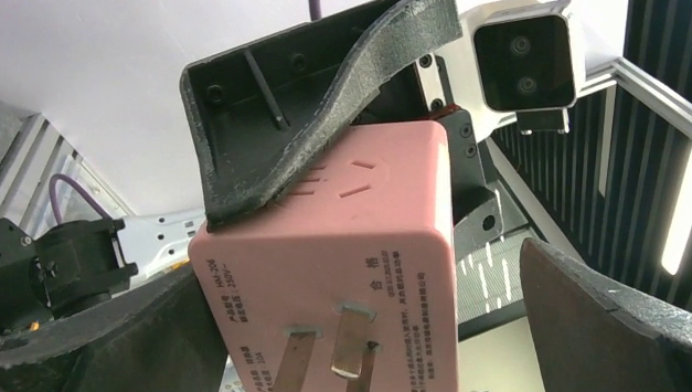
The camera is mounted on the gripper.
Q1. hey which is further back, the point at column 634, row 172 or the point at column 286, row 38
A1. point at column 634, row 172

Q2. Estimate depth: the point at column 657, row 127. Measure in feet. Leave out the unit.
A2. 9.4

Q3. In terms of distance from the camera, does the point at column 158, row 102 exceed the point at column 268, row 380? (Y/N)
A3. Y

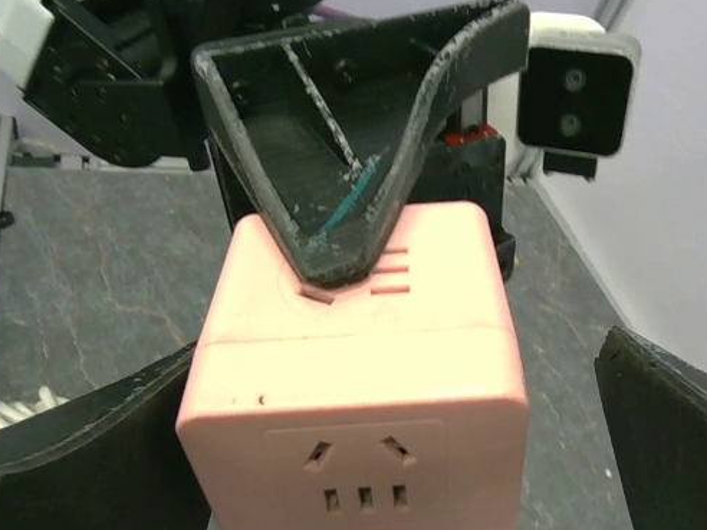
Q4. hey which is further back, the point at column 266, row 461 or the point at column 566, row 144
A4. point at column 566, row 144

Q5. Estimate depth: the point at column 536, row 29. Measure in feet. Leave out the unit.
A5. 0.7

Q6. In terms of distance from the camera, does the point at column 605, row 217 exceed the point at column 13, row 336? (Y/N)
A6. Y

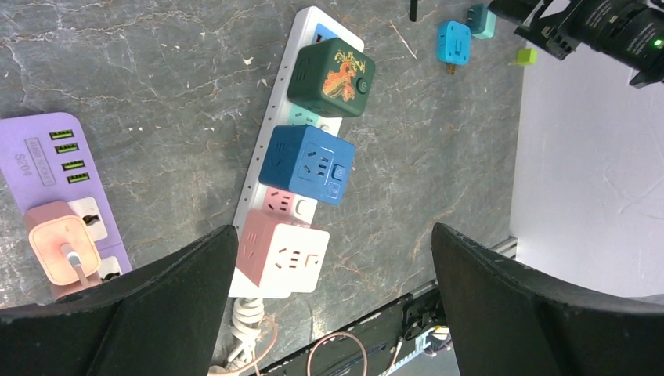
Q7. hey which is further back, the point at column 342, row 239 or the point at column 154, row 149
A7. point at column 342, row 239

Q8. Estimate depth: the point at column 263, row 18. Measure in feet. Leave out the unit.
A8. 1.1

Q9. In terms of distance from the camera, does the point at column 459, row 100 exceed the point at column 273, row 70? (Y/N)
A9. Y

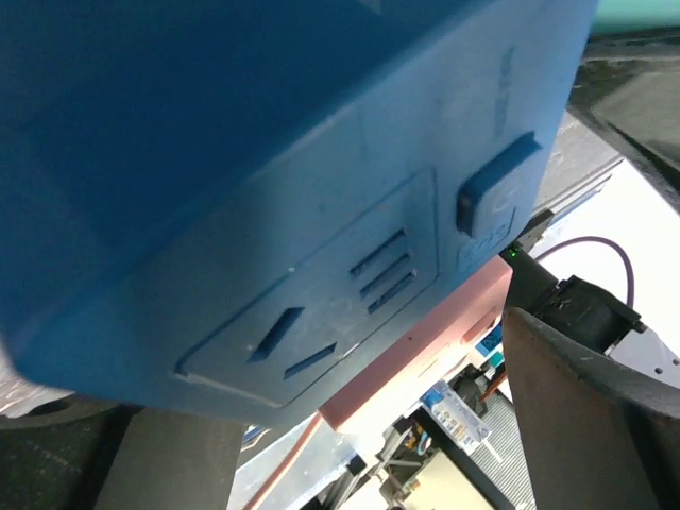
Q10. hey which is further back, the point at column 344, row 323 or the point at column 243, row 224
A10. point at column 344, row 323

Q11. Estimate depth: the point at column 660, row 118. Measure in feet. Leave out the unit.
A11. 0.3

Q12. In terms of distance from the camera, does the point at column 594, row 194 exceed the point at column 108, row 429? (Y/N)
A12. Y

